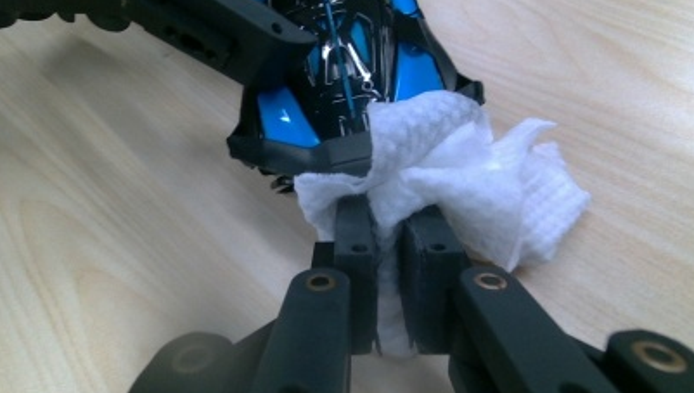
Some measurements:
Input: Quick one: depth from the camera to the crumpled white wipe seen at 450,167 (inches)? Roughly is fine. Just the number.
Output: 3
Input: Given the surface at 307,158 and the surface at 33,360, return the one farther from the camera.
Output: surface at 33,360
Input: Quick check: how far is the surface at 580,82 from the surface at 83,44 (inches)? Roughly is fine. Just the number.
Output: 9
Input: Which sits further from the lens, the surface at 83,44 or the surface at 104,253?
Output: surface at 83,44
